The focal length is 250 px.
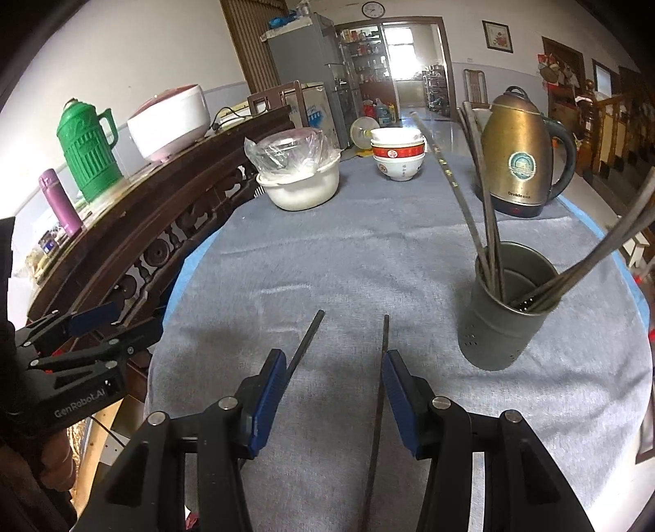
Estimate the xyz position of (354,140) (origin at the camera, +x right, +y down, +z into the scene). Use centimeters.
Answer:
(22.8, -148.6, 221.2)

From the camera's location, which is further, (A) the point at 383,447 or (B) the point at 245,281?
(B) the point at 245,281

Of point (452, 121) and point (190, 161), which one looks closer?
point (190, 161)

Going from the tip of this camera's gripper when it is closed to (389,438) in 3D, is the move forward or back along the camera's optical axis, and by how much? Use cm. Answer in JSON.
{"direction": "forward", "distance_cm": 6.1}

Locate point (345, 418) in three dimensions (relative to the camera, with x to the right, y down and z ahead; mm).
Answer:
(13, 120, 211)

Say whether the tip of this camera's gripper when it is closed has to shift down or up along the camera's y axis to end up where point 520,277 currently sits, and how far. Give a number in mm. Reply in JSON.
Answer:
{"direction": "up", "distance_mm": 47}

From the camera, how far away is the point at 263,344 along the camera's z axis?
0.290m

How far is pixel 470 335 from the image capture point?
0.661 ft

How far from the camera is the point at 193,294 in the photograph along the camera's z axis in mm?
389

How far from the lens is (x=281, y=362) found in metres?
0.115

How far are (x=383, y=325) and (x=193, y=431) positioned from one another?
23.3 centimetres

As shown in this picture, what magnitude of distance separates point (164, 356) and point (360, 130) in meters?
2.521

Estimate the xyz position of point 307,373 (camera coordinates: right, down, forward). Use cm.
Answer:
(-2.5, 8.8, 25.2)

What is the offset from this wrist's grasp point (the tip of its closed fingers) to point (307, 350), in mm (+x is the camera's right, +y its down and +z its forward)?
(-28, 32, 144)

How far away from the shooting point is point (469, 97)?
276.5 centimetres

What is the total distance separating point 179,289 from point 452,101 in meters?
4.720

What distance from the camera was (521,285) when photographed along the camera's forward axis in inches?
7.50

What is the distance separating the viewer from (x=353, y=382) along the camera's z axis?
9.25 inches

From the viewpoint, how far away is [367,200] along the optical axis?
0.472 m

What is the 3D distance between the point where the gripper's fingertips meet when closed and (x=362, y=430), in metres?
0.119

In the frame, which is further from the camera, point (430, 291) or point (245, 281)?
point (245, 281)

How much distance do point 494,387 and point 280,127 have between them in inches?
36.58

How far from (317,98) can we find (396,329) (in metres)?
2.350

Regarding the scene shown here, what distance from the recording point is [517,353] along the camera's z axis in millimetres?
176

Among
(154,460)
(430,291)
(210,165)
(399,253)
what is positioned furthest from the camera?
(210,165)

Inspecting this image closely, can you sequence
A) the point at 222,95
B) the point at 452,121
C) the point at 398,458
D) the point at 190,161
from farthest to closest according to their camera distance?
the point at 452,121 → the point at 222,95 → the point at 190,161 → the point at 398,458

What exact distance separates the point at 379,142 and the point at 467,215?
37.6cm
